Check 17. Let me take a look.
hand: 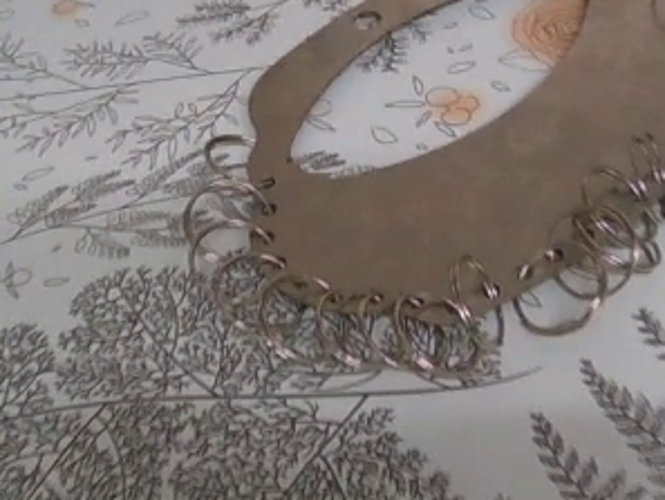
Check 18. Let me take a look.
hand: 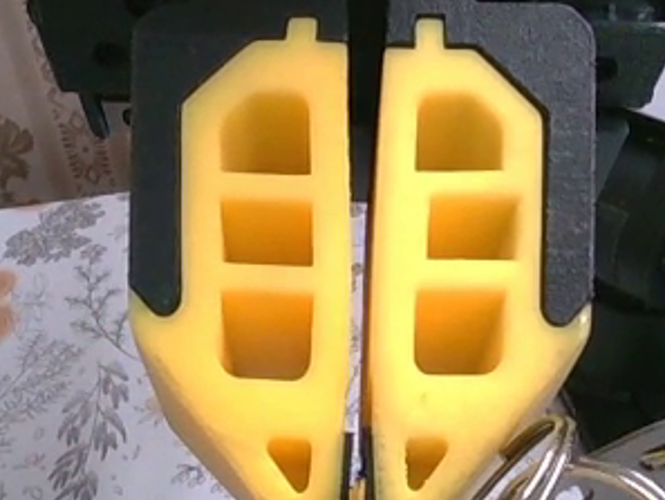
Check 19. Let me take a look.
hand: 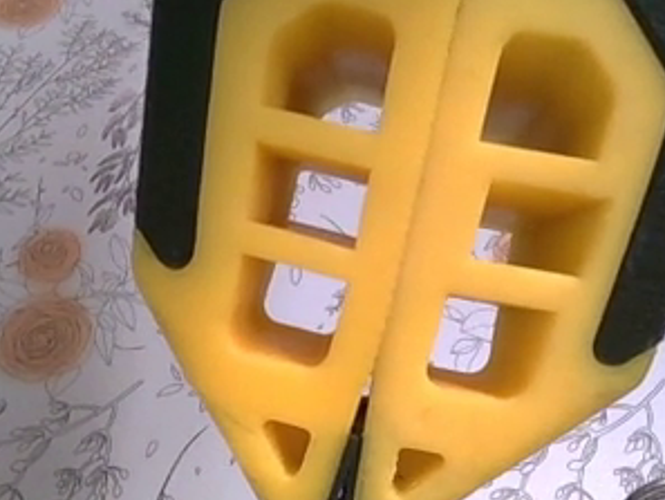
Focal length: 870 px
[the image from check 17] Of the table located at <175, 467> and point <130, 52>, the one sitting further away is point <130, 52>.
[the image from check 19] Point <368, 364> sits 8.5 cm from the camera.
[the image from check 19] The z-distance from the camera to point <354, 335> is 8.4 cm.
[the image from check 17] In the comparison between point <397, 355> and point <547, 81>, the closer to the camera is point <397, 355>.
